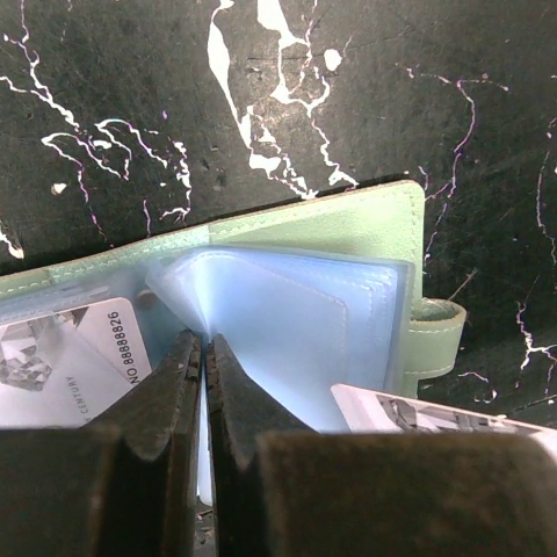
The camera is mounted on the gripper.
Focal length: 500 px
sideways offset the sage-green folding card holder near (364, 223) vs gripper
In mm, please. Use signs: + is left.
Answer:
-45
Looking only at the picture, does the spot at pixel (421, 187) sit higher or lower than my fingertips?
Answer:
higher
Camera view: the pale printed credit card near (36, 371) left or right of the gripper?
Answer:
left
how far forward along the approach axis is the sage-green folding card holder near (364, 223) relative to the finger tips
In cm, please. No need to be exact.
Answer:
2
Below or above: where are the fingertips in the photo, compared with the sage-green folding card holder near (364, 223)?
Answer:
below
